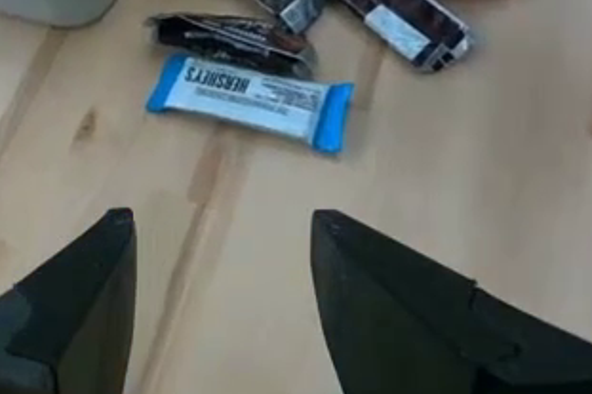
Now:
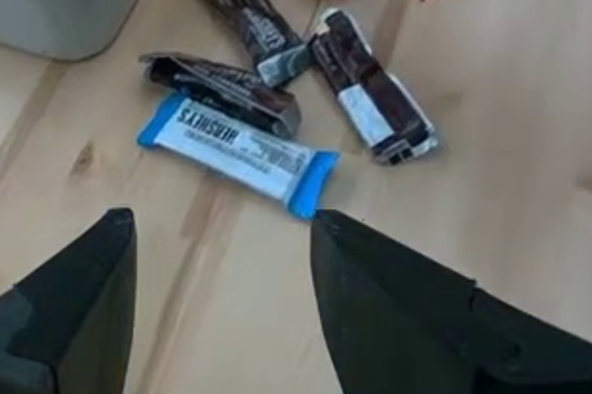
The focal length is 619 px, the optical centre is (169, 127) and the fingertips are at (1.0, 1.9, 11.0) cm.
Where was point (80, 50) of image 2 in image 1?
[80, 15]
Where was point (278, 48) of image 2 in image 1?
out of view
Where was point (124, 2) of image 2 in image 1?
out of view
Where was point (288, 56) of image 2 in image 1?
out of view
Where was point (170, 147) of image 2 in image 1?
[181, 107]
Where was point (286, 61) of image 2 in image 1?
[306, 3]
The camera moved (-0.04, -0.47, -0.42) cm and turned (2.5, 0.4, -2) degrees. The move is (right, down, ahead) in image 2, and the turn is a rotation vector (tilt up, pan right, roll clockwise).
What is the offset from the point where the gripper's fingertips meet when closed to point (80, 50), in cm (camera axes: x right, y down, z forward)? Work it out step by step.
Same point in image 1: (80, 15)
Lens distortion: small
With the camera's turn undone = (80, 15) rotated by (-2.5, -0.4, 2) degrees = (80, 40)
Disparity in y = 40 - 50 = -10 px
Pixels from centre = 40 - 127 = -87 px
Depth = (focal length × move down - pixels from centre × move ahead) / disparity = (619 × (-0.47) - (-87) × (-0.42)) / (-10) = (-290.93 - 36.54) / (-10) = -327.47 / (-10) = 32.7 cm
Right of the camera = (x - centre x) × depth / focal length = (80 - 169) × 32.7 / 619 = -4.7 cm
Down from the camera = (y - centre y) × depth / focal length = (50 - 127) × 32.7 / 619 = -4.1 cm
Offset = (right, down, depth) - fingertips = (-4.7, -4.1, 32.7) - (1.0, 1.9, 11.0) = (-5.7, -6.0, 21.7) cm
Between the fingers? no
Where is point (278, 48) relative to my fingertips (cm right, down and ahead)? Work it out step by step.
Same point in image 1: out of view, so can't triangulate
Depth by eye ≈ 31.2 cm
Right of the camera = (x - centre x) × depth / focal length = (278 - 169) × 31.2 / 619 = 5.5 cm
Down from the camera = (y - centre y) × depth / focal length = (48 - 127) × 31.2 / 619 = -4.0 cm
Offset = (right, down, depth) - fingertips = (5.5, -4.0, 31.2) - (1.0, 1.9, 11.0) = (4.5, -5.9, 20.2) cm
Between the fingers? no
